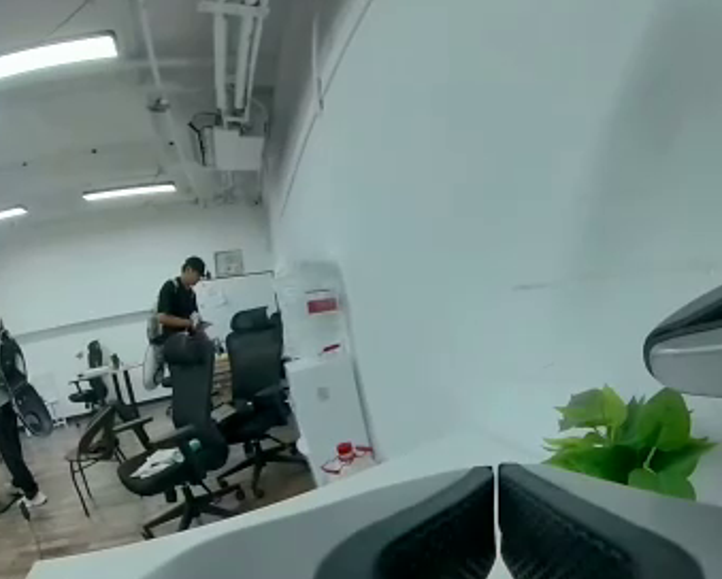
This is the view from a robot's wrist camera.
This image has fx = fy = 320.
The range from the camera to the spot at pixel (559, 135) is 384 millimetres.
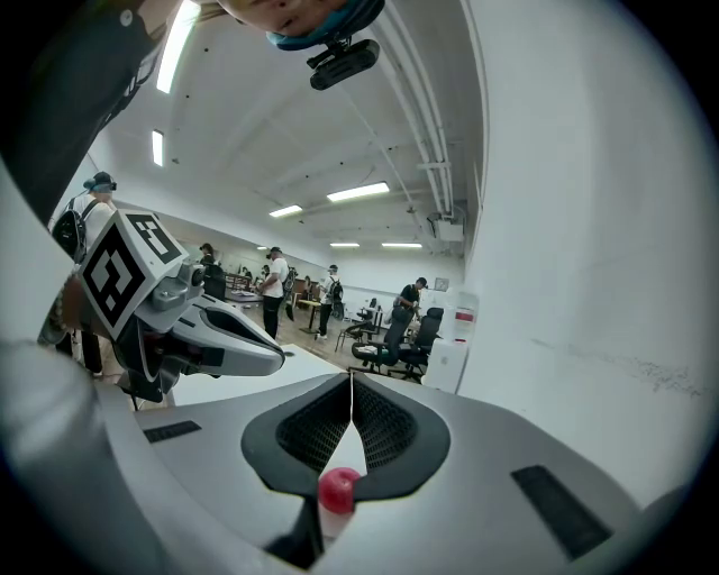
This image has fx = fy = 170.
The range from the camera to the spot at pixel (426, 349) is 2055 millimetres.
